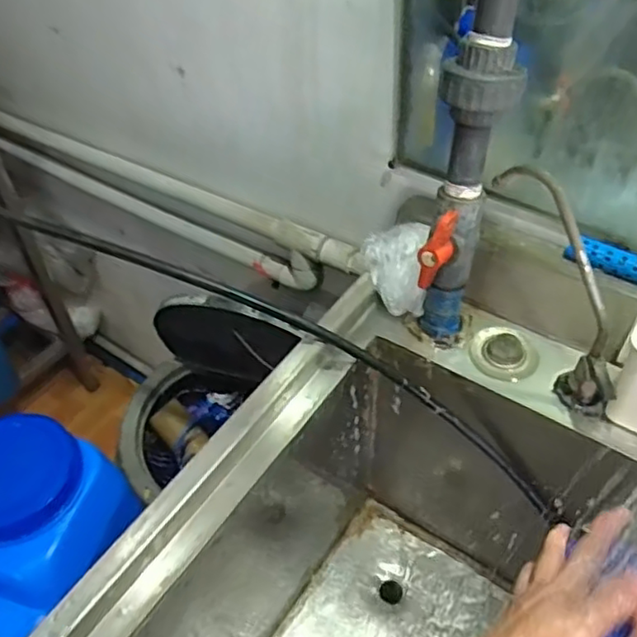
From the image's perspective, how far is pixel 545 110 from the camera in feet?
2.073

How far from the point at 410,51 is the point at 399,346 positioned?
1.055ft

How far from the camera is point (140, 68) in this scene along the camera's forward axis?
1.021 metres

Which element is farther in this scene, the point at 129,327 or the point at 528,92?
the point at 129,327

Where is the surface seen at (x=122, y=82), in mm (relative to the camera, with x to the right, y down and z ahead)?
(-331, -400, 1072)

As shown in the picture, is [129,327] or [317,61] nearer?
[317,61]

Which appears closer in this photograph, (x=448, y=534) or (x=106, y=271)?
(x=448, y=534)

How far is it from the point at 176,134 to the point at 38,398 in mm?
1037

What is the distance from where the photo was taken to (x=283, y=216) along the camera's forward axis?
38.37 inches

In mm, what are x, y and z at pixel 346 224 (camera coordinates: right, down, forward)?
(39, -134, 901)

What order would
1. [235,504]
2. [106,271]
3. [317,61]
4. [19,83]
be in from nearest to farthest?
[235,504]
[317,61]
[19,83]
[106,271]

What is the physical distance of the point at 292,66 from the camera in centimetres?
80.7

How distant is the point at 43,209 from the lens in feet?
5.147

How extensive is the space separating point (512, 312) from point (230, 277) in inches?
25.47

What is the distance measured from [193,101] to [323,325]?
0.462 m

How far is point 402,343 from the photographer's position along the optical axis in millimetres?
716

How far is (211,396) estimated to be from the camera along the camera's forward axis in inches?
44.45

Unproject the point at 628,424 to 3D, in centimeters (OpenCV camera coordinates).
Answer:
(29.1, 9.9, 59.5)

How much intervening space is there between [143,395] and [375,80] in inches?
22.70

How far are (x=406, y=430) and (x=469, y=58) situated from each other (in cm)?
63.2

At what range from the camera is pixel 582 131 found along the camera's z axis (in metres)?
0.620

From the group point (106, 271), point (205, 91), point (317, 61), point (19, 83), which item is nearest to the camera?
point (317, 61)

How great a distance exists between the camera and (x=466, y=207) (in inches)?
23.80
